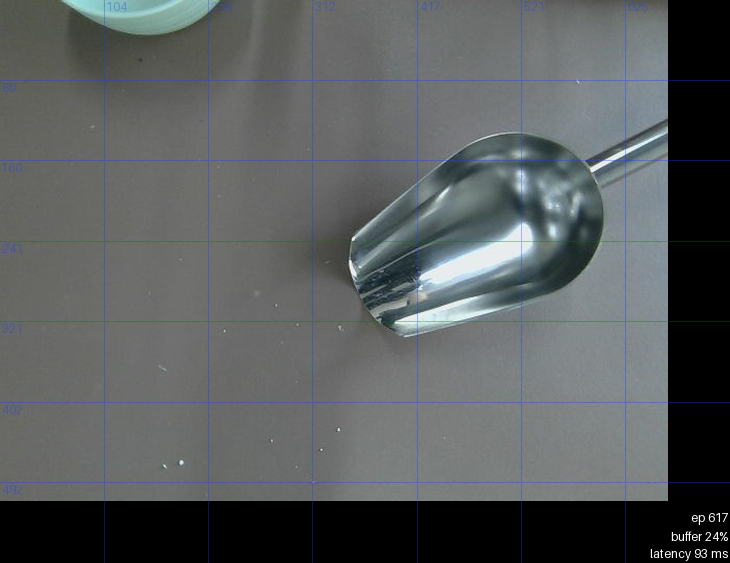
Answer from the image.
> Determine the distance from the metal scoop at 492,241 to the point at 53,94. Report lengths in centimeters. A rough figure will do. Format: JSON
{"value_cm": 32}
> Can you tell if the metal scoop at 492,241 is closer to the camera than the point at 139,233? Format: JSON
{"value": true}
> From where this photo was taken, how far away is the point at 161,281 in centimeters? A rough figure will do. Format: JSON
{"value_cm": 32}
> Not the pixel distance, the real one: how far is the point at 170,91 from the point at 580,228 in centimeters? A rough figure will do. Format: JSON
{"value_cm": 28}
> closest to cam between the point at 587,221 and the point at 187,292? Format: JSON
{"value": "point at 587,221"}
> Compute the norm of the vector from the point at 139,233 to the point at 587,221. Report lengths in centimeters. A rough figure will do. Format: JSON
{"value_cm": 28}
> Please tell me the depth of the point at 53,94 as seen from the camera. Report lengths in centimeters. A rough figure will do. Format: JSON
{"value_cm": 34}
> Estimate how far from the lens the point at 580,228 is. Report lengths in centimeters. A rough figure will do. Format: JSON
{"value_cm": 27}
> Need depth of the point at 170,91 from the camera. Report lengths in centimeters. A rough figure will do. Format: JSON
{"value_cm": 34}
